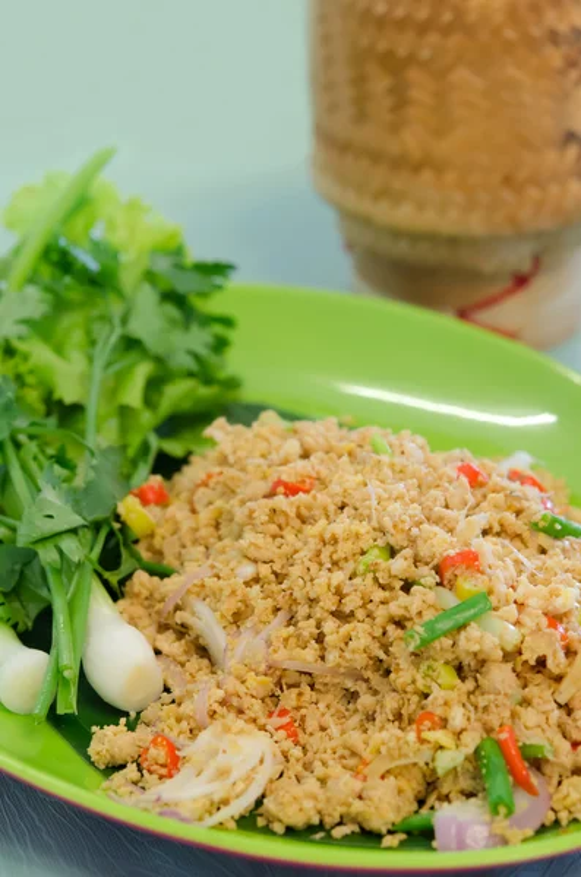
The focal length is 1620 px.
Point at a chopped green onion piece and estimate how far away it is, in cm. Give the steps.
Pixel: (448, 621)
Edges: (406, 643), (489, 600)
Span in the image = sqrt((489 - 406)**2 + (643 - 600)**2) = 93 px
Real span ~ 2.4 cm
Depth = focal length * real span / span in the image = 1620 * 2.4 / 93 = 41.8 cm
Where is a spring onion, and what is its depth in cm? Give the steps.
Pixel: (119, 657)
Edges: (91, 582), (141, 709)
Span in the image = sqrt((141 - 91)**2 + (709 - 582)**2) = 136 px
Real span ~ 3.8 cm
Depth = focal length * real span / span in the image = 1620 * 3.8 / 136 = 45.3 cm
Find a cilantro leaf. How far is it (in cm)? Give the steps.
Pixel: (167, 331)
Edges: (133, 300), (201, 358)
Span in the image = sqrt((201 - 133)**2 + (358 - 300)**2) = 89 px
Real span ~ 3.1 cm
Depth = focal length * real span / span in the image = 1620 * 3.1 / 89 = 56.4 cm
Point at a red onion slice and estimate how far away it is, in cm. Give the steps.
Pixel: (479, 820)
Edges: (436, 836), (549, 800)
Span in the image = sqrt((549 - 436)**2 + (836 - 800)**2) = 119 px
Real span ~ 2.9 cm
Depth = focal length * real span / span in the image = 1620 * 2.9 / 119 = 39.5 cm
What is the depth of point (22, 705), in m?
0.443
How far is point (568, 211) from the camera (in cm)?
57.0
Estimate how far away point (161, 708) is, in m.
0.445
